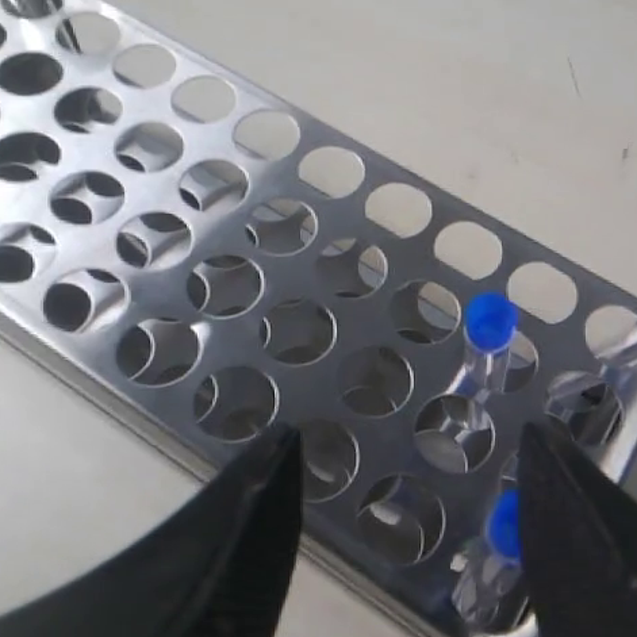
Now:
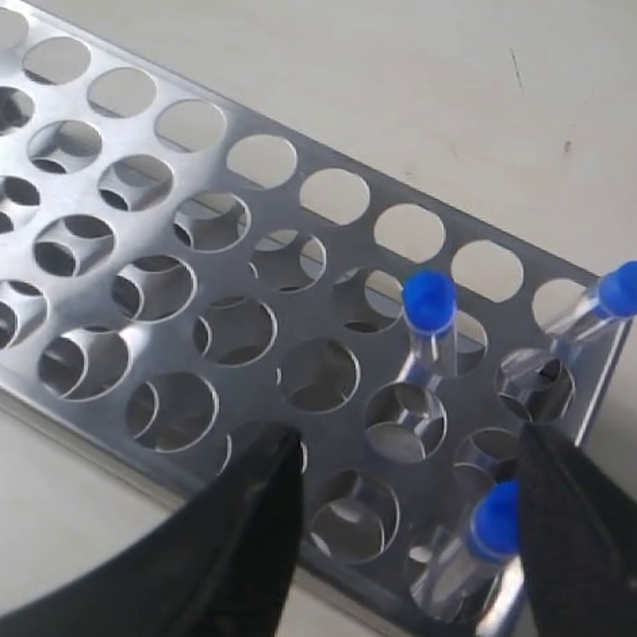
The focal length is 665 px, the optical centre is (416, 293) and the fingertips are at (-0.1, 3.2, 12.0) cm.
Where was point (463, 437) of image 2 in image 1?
[510, 452]
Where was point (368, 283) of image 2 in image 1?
[421, 293]
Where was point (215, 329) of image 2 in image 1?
[274, 327]
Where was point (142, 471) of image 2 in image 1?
[205, 458]
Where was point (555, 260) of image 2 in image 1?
[611, 288]
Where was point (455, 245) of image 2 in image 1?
[512, 265]
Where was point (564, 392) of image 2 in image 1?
[607, 415]
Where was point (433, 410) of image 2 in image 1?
[475, 421]
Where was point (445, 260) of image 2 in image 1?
[502, 279]
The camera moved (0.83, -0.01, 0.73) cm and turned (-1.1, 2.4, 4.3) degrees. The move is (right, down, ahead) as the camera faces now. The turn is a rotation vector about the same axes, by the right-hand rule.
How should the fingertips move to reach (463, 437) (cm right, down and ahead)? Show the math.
Same point in image 1: (510, 452)
Lens distortion: small
Without the rotation = (510, 452) rotated by (1.1, -2.4, -4.3) degrees = (492, 431)
Shift in x = 492 - 463 = 29 px
Pixels from centre = 492 - 416 = 76 px
Depth = (focal length * move right - pixels from centre * move ahead) / shift = (665 * 0.83 - 76 * 0.73) / 29 = (551.95 - 55.48) / 29 = 496.47 / 29 = 17.1 cm
Right of the camera = (x - centre x) * depth / focal length = (463 - 416) * 17.1 / 665 = 1.2 cm
Down from the camera = (y - centre y) * depth / focal length = (437 - 293) * 17.1 / 665 = 3.7 cm
From the fingertips = (right, down, depth) - fingertips = (1.2, 3.7, 17.1) - (-0.1, 3.2, 12.0) = (1.3, 0.5, 5.1) cm
Would the fingertips close on that exact spot? no
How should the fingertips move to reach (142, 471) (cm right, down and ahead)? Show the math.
Same point in image 1: (205, 458)
Lens distortion: small
Without the rotation = (205, 458) rotated by (1.1, -2.4, -4.3) degrees = (188, 463)
Shift in x = 188 - 142 = 46 px
Pixels from centre = 188 - 416 = -228 px
Depth = (focal length * move right - pixels from centre * move ahead) / shift = (665 * 0.83 - (-228) * 0.73) / 46 = (551.95 - (-166.44)) / 46 = 718.39 / 46 = 15.6 cm
Right of the camera = (x - centre x) * depth / focal length = (142 - 416) * 15.6 / 665 = -6.4 cm
Down from the camera = (y - centre y) * depth / focal length = (471 - 293) * 15.6 / 665 = 4.2 cm
From the fingertips = (right, down, depth) - fingertips = (-6.4, 4.2, 15.6) - (-0.1, 3.2, 12.0) = (-6.3, 1.0, 3.6) cm
Would the fingertips close on that exact spot? no
